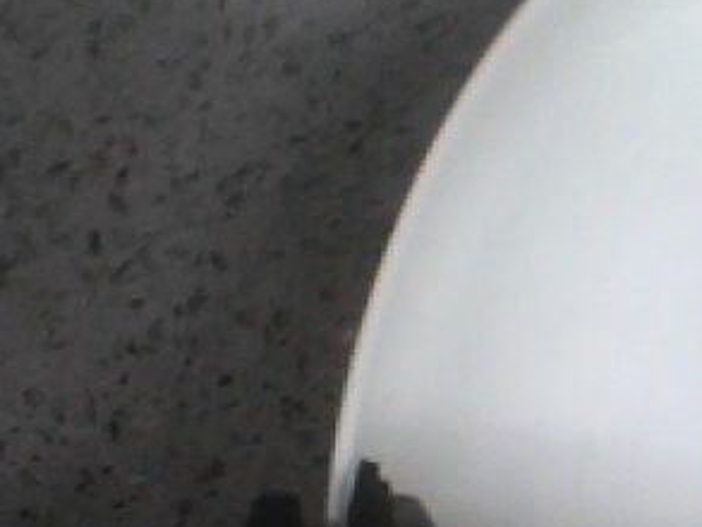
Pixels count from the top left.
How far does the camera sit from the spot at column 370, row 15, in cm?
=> 18.0
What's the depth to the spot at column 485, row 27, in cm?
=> 18.4
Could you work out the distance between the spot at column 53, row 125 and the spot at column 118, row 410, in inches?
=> 1.6
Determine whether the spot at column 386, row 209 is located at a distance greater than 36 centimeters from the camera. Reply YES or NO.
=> NO
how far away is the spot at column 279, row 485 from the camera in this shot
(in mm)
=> 166
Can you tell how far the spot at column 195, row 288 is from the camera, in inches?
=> 6.6
